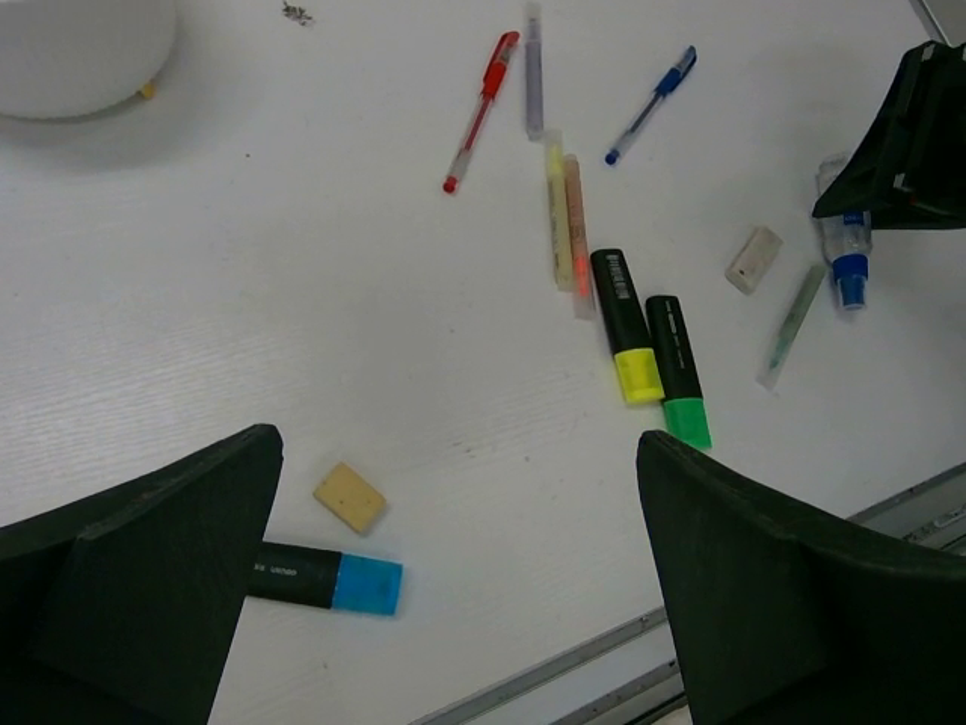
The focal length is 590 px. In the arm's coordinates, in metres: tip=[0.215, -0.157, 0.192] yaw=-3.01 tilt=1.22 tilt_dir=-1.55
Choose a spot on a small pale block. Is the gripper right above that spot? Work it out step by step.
Small pale block: pixel (343, 491)
Where the gripper would land: (375, 506)
Error right in the image ≈ -0.016 m
Error up in the image ≈ 0.006 m
Image right, in the arm's axes = (cos(yaw), sin(yaw)) = (cos(-3.01), sin(-3.01)) = (-0.991, -0.131)
Image up, in the arm's axes = (-sin(yaw), cos(yaw)) = (0.131, -0.991)
Move = error right * image right + error up * image up = -0.016 * (-0.991, -0.131) + 0.006 * (0.131, -0.991) = (0.017, -0.004) m
Goal = tip + move = (0.215, -0.157) + (0.017, -0.004) = (0.232, -0.161) m
Distance to move = sqrt(0.017^2 + (-0.004)^2) = 0.017 m
Lined up (within 0.02 m)? 0.017 < 0.02, so yes
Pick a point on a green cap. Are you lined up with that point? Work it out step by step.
Green cap: pixel (686, 416)
Where the gripper would land: (375, 506)
Error right in the image ≈ 0.186 m
Error up in the image ≈ 0.059 m
Image right, in the arm's axes = (cos(yaw), sin(yaw)) = (cos(-3.01), sin(-3.01)) = (-0.991, -0.131)
Image up, in the arm's axes = (-sin(yaw), cos(yaw)) = (0.131, -0.991)
Move = error right * image right + error up * image up = 0.186 * (-0.991, -0.131) + 0.059 * (0.131, -0.991) = (-0.177, -0.083) m
Goal = tip + move = (0.215, -0.157) + (-0.177, -0.083) = (0.038, -0.240) m
Distance to move = sqrt((-0.177)^2 + (-0.083)^2) = 0.195 m
Lined up (within 0.02 m)? 0.195 >= 0.02, so no
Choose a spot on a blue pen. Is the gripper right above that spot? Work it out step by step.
Blue pen: pixel (672, 79)
Where the gripper would land: (375, 506)
Error right in the image ≈ 0.211 m
Error up in the image ≈ 0.332 m
Image right, in the arm's axes = (cos(yaw), sin(yaw)) = (cos(-3.01), sin(-3.01)) = (-0.991, -0.131)
Image up, in the arm's axes = (-sin(yaw), cos(yaw)) = (0.131, -0.991)
Move = error right * image right + error up * image up = 0.211 * (-0.991, -0.131) + 0.332 * (0.131, -0.991) = (-0.166, -0.357) m
Goal = tip + move = (0.215, -0.157) + (-0.166, -0.357) = (0.049, -0.514) m
Distance to move = sqrt((-0.166)^2 + (-0.357)^2) = 0.394 m
Lined up (within 0.02 m)? 0.394 >= 0.02, so no
